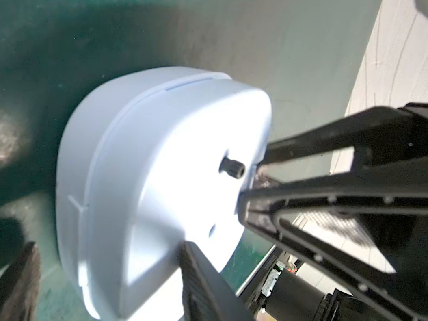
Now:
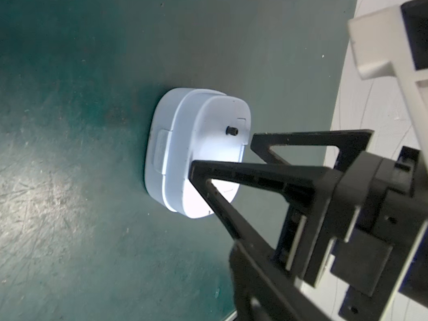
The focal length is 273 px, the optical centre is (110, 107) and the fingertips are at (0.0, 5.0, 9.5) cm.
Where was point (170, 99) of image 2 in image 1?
[95, 114]
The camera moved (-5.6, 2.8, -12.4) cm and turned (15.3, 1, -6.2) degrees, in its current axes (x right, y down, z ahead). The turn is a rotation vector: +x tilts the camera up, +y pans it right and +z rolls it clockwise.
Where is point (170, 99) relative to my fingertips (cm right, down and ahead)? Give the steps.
Same point in image 1: (95, 114)
Lens distortion: small
Corrected for the turn = (95, 114) rotated by (-15.3, -1, 6.2) degrees = (85, 187)
Disparity in y = 187 - 99 = 88 px
Pixels from centre = 187 - 107 = 80 px
Depth = (focal length * move down - pixels from centre * move ahead) / disparity = (273 * 2.8 - 80 * (-12.4)) / 88 = (764.4 - (-992)) / 88 = 1756.4 / 88 = 20.0 cm
Right of the camera = (x - centre x) * depth / focal length = (170 - 110) * 20.0 / 273 = 4.4 cm
Down from the camera = (y - centre y) * depth / focal length = (99 - 107) * 20.0 / 273 = -0.6 cm
From the fingertips = (right, down, depth) - fingertips = (4.4, -0.6, 20.0) - (0.0, 5.0, 9.5) = (4.4, -5.6, 10.5) cm
Is that point where the fingertips would close? no
